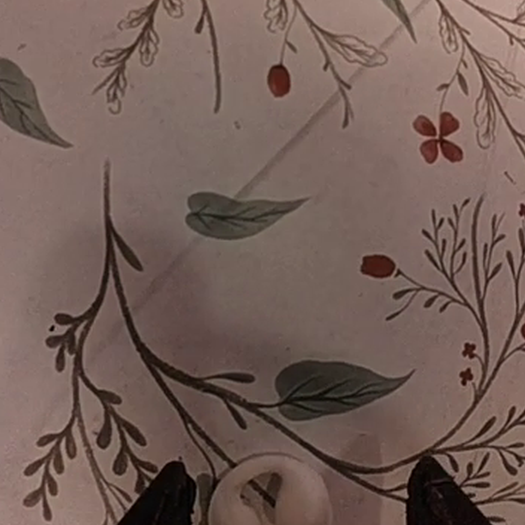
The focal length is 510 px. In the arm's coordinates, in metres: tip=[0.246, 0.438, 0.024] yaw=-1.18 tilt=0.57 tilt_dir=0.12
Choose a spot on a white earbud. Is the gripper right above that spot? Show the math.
White earbud: pixel (302, 507)
Where the gripper would land: (287, 456)
Offset right in the image ≈ 0.003 m
Offset up in the image ≈ -0.014 m
Image right, in the arm's axes = (cos(yaw), sin(yaw)) = (cos(-1.18), sin(-1.18)) = (0.381, -0.925)
Image up, in the arm's axes = (-sin(yaw), cos(yaw)) = (0.925, 0.381)
Move = offset right × image right + offset up × image up = 0.003 × (0.381, -0.925) + (-0.014) × (0.925, 0.381) = (-0.012, -0.008) m
Goal = tip + move = (0.246, 0.438) + (-0.012, -0.008) = (0.234, 0.430) m
Distance to move = √((-0.012)² + (-0.008)²) = 0.014 m
Lined up (within 0.02 m)? 0.014 < 0.02, so yes
